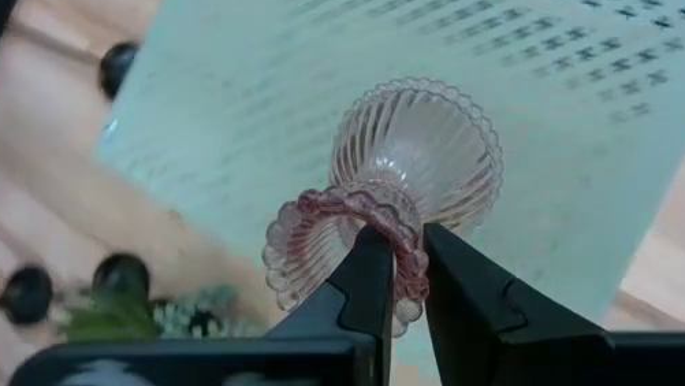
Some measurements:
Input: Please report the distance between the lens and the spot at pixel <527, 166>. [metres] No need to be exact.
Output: Estimated at 0.23m.
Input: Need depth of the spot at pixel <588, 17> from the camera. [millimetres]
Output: 209mm.
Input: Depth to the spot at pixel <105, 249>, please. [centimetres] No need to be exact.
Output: 49cm, roughly.
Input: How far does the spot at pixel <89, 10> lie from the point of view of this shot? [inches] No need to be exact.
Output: It's roughly 21in from the lens.
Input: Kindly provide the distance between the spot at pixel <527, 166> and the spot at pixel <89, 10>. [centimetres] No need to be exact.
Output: The distance is about 54cm.
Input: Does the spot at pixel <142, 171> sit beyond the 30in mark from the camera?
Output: No
